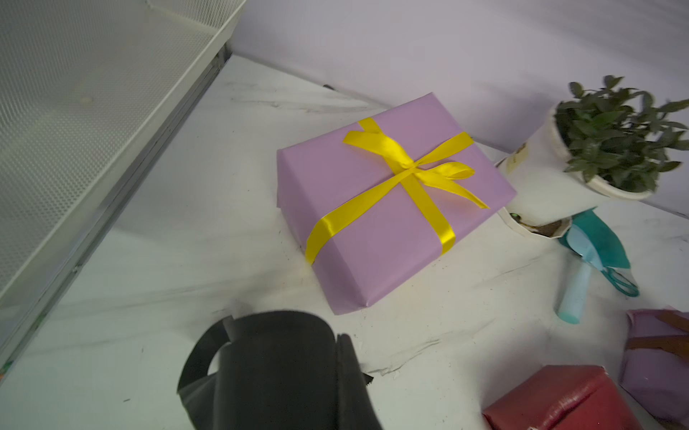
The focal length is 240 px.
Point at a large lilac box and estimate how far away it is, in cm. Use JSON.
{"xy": [335, 178], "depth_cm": 24.4}
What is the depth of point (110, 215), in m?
0.317
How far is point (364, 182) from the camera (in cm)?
24.8
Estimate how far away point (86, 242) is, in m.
0.298
